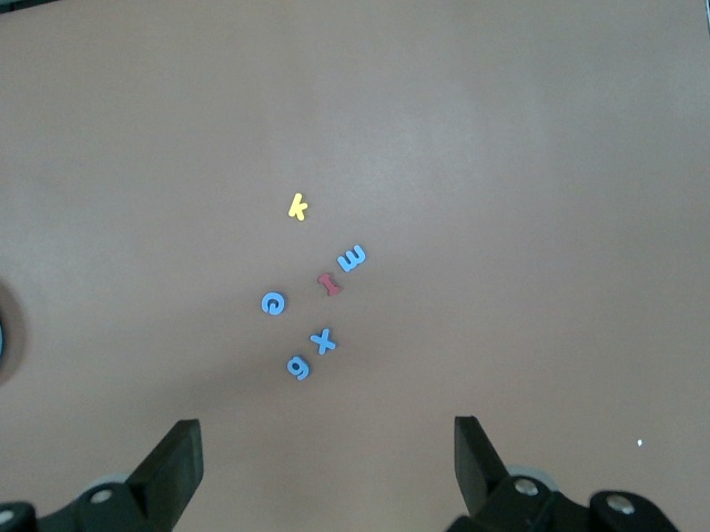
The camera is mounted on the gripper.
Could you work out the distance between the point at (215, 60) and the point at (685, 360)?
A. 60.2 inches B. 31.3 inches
B
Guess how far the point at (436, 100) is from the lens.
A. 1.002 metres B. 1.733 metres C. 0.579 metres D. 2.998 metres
C
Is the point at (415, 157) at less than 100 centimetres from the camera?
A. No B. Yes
B
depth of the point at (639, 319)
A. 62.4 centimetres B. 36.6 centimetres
A
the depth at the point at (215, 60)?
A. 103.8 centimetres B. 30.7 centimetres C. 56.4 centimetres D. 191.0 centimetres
C
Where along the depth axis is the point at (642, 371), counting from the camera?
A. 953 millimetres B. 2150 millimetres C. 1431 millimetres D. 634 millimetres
D
